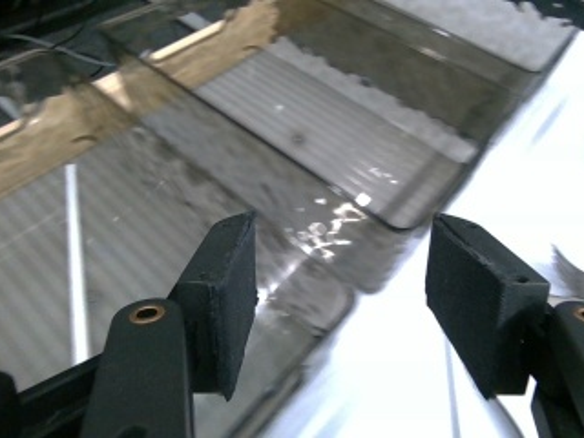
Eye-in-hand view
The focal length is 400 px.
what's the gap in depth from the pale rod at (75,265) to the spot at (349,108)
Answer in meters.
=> about 0.099 metres
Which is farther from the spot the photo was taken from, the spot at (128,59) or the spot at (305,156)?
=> the spot at (305,156)
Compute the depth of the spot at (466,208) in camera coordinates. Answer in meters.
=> about 0.300 metres
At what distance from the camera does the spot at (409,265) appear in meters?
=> about 0.270 metres
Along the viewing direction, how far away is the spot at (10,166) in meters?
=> about 0.290 metres
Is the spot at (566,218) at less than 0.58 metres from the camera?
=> yes
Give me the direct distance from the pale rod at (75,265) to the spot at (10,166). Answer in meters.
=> about 0.098 metres
